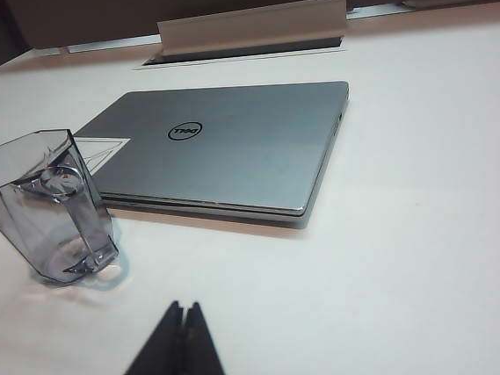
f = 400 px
measured fingertip distance to the laptop at (237, 153)	29.1 cm
